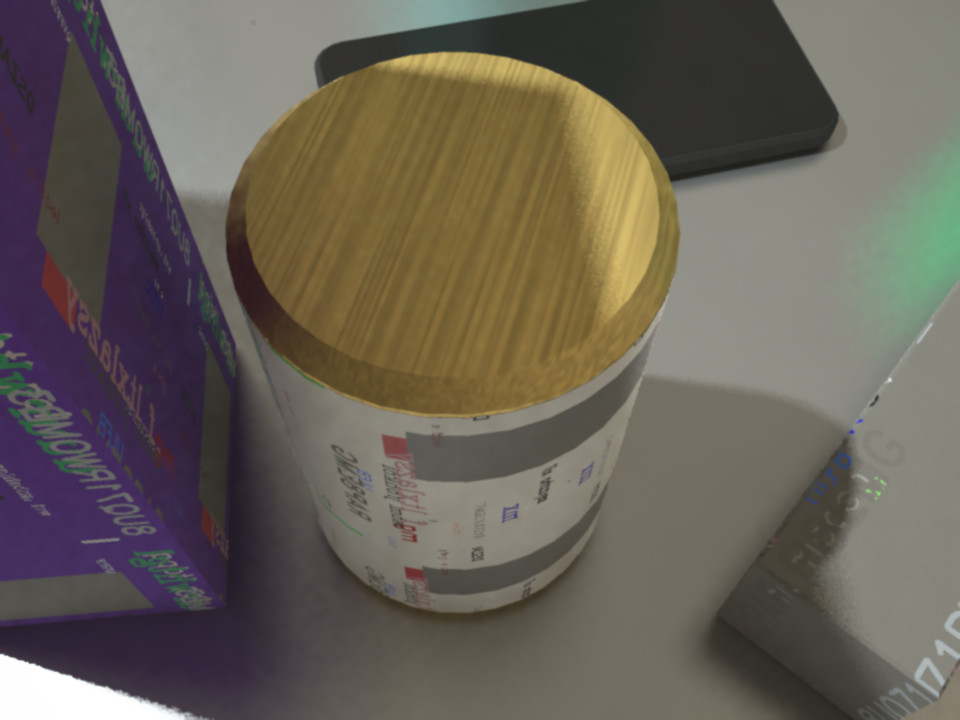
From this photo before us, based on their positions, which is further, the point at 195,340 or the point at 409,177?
the point at 195,340

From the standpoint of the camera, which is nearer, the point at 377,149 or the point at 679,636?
the point at 377,149

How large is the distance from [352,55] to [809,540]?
20.7cm

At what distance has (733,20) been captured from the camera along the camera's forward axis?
1.074ft

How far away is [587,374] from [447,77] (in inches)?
2.41

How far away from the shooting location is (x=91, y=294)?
0.15 m

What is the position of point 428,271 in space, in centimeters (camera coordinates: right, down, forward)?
(-0.8, -1.4, 15.0)

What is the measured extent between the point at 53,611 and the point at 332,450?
102mm

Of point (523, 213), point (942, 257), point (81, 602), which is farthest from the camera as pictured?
point (942, 257)

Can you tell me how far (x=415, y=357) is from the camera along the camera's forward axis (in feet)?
0.47

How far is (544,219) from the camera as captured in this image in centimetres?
15.6

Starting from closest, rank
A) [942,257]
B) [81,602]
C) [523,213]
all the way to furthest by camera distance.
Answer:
[523,213]
[81,602]
[942,257]

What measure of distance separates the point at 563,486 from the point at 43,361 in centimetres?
9.1

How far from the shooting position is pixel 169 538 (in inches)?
7.60

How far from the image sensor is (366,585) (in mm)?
238

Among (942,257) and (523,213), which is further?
(942,257)

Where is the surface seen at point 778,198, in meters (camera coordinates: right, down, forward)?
(0.091, -0.049, 0.300)

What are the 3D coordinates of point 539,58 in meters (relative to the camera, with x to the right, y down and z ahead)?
(0.019, -0.097, 0.317)

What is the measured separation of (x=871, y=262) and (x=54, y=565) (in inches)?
9.07

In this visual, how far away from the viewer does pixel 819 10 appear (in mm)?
342

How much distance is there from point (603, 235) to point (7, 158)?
0.279ft

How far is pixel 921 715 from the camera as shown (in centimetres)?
22.4

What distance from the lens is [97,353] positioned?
6.13 inches
